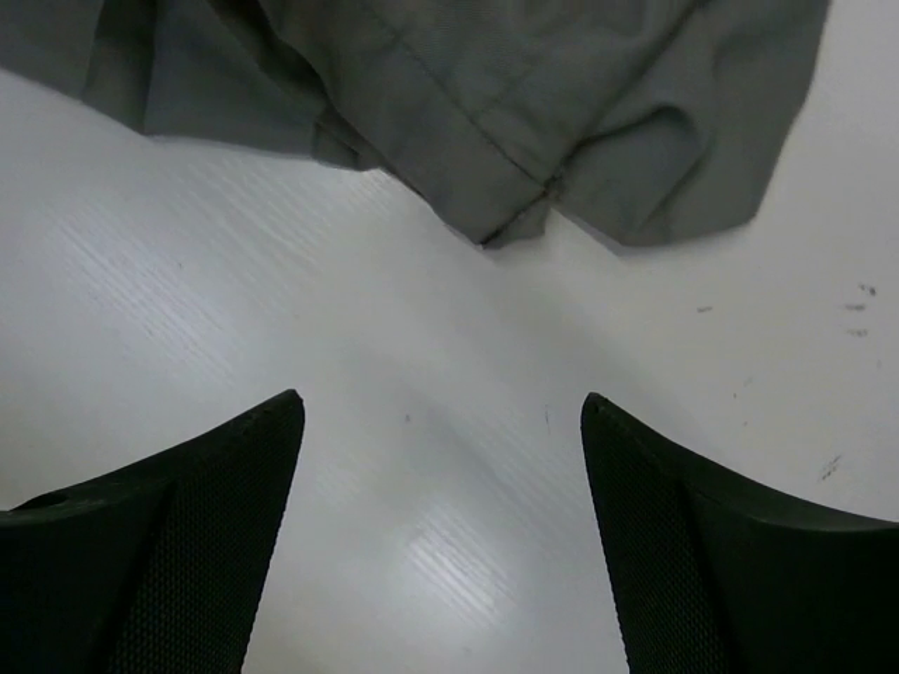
How far in front of the end effector tip, along its axis, is the cloth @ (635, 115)?
Answer:
11.2 centimetres from the fingertips.
Is the cloth on the gripper's right or left side?
Answer:
Looks like right.
